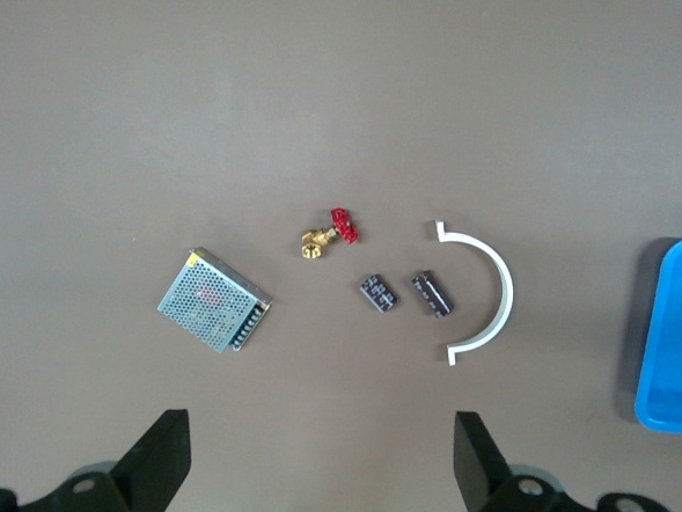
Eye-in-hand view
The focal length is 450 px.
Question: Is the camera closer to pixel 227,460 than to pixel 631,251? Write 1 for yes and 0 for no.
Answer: 0

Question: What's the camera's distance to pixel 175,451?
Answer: 0.140 m

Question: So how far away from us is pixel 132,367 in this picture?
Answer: 0.686 m

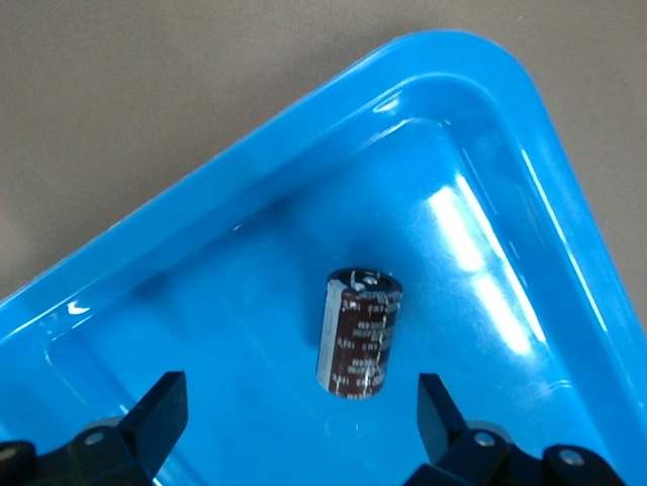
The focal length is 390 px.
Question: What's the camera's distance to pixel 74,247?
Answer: 0.178 m

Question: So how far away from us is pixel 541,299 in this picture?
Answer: 0.164 m

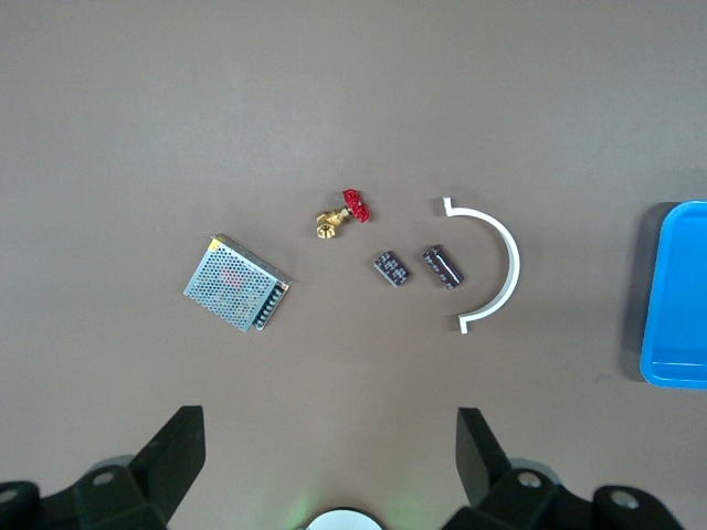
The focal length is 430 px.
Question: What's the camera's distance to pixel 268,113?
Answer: 0.606 m

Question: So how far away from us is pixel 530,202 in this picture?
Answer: 0.601 m

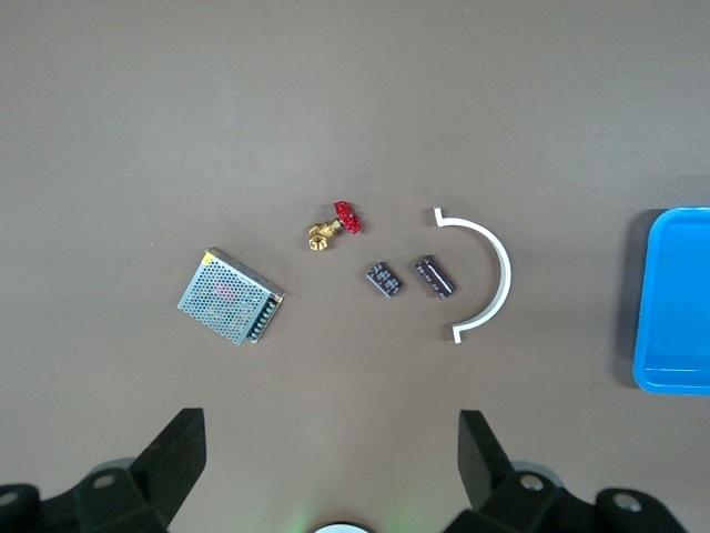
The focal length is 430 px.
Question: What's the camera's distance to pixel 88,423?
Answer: 0.723 m

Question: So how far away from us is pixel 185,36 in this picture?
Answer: 0.603 m

